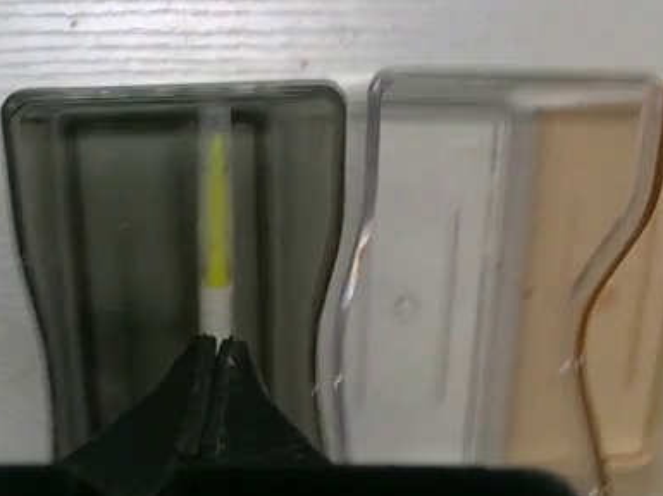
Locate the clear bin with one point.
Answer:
[369,204]

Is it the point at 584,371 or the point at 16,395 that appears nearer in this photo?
the point at 16,395

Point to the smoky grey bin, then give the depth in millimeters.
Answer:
(35, 274), 212 millimeters

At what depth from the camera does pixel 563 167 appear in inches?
10.24

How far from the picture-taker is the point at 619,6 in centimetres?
25.4

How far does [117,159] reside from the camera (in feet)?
0.698

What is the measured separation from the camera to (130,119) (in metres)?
0.211

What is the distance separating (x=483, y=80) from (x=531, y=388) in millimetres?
121

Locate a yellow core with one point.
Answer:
(217, 228)

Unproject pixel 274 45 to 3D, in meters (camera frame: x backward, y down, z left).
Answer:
(-0.222, -0.066, 0.019)

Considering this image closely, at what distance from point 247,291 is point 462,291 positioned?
0.083 meters

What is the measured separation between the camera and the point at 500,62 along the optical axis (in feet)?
0.804

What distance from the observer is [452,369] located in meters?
0.264

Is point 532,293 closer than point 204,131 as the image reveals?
No

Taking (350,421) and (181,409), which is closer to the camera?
(181,409)

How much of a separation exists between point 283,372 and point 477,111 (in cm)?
11.4

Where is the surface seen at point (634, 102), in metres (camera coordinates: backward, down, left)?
(-0.262, -0.052, -0.109)

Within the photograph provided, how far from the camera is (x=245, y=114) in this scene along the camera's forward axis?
219mm

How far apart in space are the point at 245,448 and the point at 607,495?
0.260m

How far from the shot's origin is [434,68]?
0.783 feet
